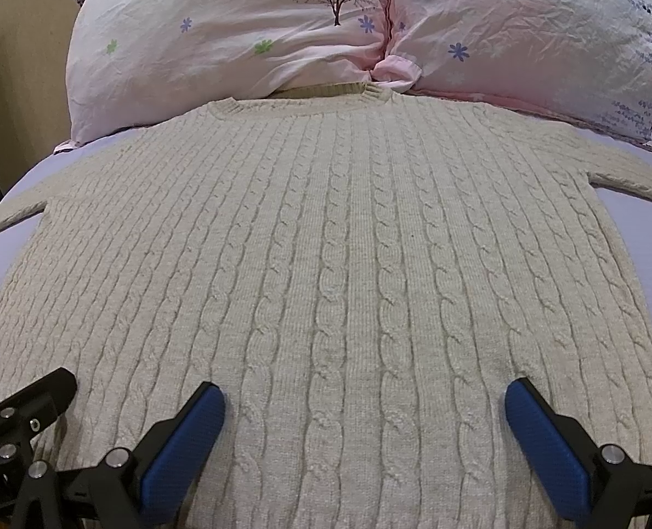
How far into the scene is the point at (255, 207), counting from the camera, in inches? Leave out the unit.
7.3
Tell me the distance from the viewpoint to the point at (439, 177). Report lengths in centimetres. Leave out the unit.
19.4
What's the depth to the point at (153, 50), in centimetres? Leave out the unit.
34.1
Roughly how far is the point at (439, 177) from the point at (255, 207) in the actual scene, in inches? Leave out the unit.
4.4
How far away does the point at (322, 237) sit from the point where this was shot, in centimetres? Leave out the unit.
16.2
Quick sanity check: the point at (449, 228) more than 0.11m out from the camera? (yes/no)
yes
